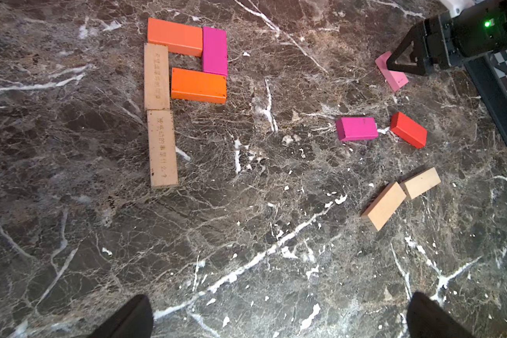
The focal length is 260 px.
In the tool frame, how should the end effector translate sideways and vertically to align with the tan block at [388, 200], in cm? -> right 15.3 centimeters; down 12.2 centimeters
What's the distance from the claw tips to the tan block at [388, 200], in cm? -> 30.4 centimeters
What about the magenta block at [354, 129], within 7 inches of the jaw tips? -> no
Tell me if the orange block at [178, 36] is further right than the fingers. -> no
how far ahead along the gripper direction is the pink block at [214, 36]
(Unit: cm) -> 29.1 centimeters
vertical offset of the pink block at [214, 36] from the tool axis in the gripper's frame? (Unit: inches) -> up 2.7 inches
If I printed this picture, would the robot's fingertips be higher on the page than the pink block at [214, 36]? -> no
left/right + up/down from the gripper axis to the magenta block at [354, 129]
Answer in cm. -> right 11.0 centimeters; down 4.4 centimeters
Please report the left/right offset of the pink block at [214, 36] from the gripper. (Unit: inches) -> left 3.0 inches
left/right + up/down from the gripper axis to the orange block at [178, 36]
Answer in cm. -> left 11.4 centimeters; up 6.9 centimeters
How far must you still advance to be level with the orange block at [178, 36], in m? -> 0.270 meters
